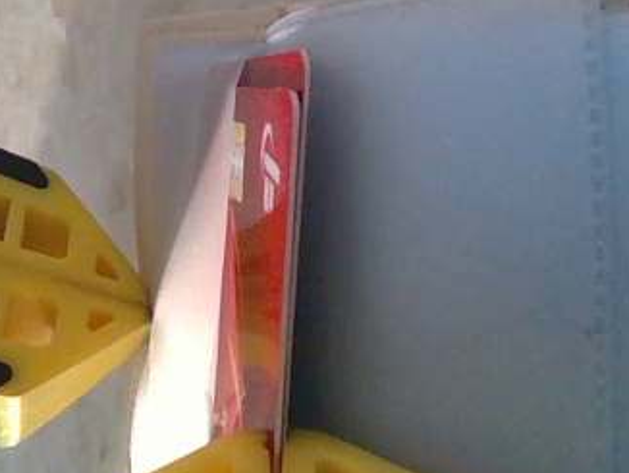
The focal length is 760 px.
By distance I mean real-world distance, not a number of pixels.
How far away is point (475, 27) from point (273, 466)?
5.5 centimetres

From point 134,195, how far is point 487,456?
12.5cm

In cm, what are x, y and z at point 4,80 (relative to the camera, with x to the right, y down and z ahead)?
(-13.0, -6.6, 30.8)

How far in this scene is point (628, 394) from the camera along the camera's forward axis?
0.072 meters

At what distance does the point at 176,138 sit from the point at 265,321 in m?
0.080

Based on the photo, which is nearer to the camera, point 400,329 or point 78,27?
point 400,329

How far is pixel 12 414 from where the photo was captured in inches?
5.48

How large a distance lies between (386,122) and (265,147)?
0.056 feet

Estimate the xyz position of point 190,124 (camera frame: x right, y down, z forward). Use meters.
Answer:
(-0.026, -0.024, 0.158)

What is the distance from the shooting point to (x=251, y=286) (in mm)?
99

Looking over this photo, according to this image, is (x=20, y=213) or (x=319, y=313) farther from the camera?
(x=20, y=213)

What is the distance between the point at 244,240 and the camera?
0.101 meters

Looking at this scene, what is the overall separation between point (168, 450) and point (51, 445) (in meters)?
0.101

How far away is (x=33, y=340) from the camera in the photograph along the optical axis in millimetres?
150

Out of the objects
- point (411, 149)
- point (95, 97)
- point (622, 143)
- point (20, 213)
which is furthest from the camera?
point (95, 97)

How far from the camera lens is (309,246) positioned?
11.3 cm

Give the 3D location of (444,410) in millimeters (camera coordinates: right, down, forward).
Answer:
(15, 20, 90)

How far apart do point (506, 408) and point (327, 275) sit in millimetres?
35

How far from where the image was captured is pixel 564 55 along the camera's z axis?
0.078m

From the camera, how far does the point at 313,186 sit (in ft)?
0.369

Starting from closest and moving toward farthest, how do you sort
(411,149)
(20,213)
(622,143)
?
1. (622,143)
2. (411,149)
3. (20,213)

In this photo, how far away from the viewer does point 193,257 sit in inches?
5.89

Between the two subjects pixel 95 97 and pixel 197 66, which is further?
pixel 95 97
